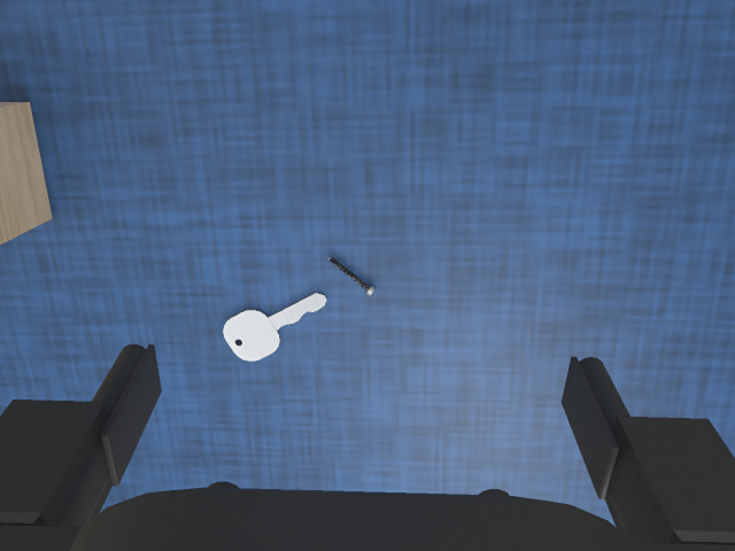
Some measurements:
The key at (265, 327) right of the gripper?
No
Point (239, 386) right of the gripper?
No
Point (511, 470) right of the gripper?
Yes
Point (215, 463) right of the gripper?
No
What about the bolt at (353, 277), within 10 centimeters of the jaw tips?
No
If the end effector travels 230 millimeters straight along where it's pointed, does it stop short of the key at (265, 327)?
No
